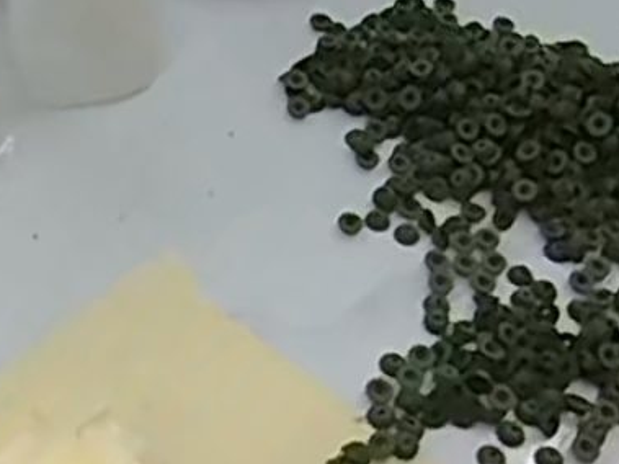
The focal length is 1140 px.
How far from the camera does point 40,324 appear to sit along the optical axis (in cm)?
29.6

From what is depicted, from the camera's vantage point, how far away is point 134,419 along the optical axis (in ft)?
0.927

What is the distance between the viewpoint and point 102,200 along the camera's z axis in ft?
1.060

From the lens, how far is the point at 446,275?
0.324 m

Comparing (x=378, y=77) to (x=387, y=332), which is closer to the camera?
(x=387, y=332)

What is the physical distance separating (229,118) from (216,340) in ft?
0.262

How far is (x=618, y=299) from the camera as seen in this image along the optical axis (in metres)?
0.327

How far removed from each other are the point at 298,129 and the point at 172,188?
4.6cm

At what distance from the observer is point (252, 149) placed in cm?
34.4

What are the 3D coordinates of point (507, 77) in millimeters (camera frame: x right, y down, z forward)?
(60, -47, 355)

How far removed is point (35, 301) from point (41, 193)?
3.5cm

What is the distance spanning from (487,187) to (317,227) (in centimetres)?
5.3

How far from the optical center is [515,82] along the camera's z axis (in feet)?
1.159

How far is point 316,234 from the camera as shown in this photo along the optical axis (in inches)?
12.93

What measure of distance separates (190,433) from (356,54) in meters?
0.145

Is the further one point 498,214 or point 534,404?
point 498,214

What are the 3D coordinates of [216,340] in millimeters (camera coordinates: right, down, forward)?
(-25, 29, 301)

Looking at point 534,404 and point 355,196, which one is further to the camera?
point 355,196

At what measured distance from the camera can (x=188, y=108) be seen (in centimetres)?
34.8

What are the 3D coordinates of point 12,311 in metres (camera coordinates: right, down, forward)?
(-0.079, 0.021, 0.298)

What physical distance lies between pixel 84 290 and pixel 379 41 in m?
0.135
